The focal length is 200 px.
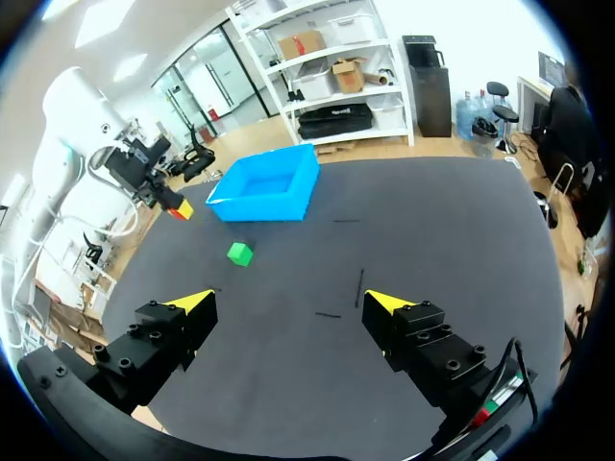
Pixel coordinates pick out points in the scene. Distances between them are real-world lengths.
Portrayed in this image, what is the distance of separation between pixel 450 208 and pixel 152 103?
5.137 meters

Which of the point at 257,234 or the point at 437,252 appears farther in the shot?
the point at 257,234

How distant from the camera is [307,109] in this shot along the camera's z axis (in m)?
1.936

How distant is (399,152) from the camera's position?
150.2cm

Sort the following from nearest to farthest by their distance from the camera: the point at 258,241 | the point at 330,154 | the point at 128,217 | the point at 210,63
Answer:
the point at 258,241
the point at 330,154
the point at 128,217
the point at 210,63

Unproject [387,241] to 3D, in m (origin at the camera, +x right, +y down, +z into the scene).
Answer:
(0.139, 0.027, 0.287)

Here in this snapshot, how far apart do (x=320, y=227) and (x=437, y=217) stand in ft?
0.677

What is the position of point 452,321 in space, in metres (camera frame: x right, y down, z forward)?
(0.191, 0.120, 0.173)

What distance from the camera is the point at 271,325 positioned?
270 mm

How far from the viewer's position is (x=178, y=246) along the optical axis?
50.4 cm

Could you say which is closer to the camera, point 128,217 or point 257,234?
point 257,234

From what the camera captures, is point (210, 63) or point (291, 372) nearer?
point (291, 372)

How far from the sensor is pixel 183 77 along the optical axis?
287.9cm

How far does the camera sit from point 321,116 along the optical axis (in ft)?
5.667

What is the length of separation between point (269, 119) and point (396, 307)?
3857mm

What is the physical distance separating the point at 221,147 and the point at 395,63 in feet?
10.157

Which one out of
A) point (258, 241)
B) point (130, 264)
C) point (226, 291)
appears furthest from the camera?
point (130, 264)

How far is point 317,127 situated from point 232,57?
2612 mm

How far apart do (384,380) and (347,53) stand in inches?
81.30

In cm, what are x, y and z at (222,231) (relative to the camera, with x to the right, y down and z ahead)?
(-17.7, 2.0, 46.7)

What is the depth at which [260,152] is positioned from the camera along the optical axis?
2.435 metres

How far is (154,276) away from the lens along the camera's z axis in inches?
18.12

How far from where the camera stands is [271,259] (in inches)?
13.91
